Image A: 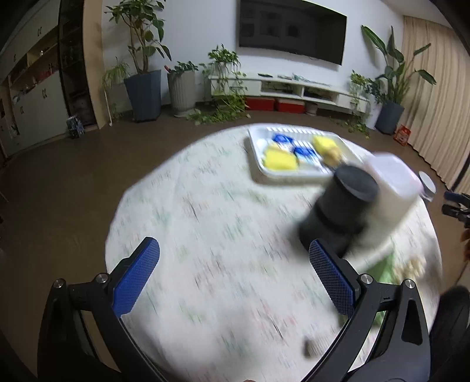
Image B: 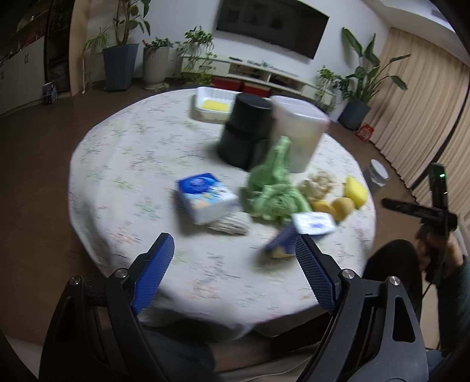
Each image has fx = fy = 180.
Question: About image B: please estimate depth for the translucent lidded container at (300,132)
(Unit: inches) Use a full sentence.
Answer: The translucent lidded container at (300,132) has a depth from the camera of 11.4 in.

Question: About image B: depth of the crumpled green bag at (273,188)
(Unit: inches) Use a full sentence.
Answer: In camera coordinates, the crumpled green bag at (273,188) has a depth of 9.3 in.

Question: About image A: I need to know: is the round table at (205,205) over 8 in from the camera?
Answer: Yes.

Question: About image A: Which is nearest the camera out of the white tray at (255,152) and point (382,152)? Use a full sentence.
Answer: Of the two, the white tray at (255,152) and point (382,152), the one nearest the camera is the white tray at (255,152).

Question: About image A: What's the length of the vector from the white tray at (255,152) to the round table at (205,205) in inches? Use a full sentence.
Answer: The round table at (205,205) lies at a distance from the white tray at (255,152) of about 5.9 in.

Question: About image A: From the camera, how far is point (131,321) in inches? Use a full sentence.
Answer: The range from the camera to point (131,321) is 6.2 in.

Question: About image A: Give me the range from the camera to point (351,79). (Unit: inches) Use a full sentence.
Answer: From the look of it, point (351,79) is 67.4 in from the camera.

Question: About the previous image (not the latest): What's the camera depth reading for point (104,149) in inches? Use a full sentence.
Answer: The estimated depth of point (104,149) from the camera is 53.3 in.

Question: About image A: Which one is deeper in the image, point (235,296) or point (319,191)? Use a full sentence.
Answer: Of point (319,191) and point (235,296), the more distant from the viewpoint is point (319,191).

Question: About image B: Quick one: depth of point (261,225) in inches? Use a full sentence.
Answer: The scene depth at point (261,225) is 9.8 in.

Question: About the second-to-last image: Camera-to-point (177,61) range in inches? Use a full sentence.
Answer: Point (177,61) sits 61.7 in from the camera.

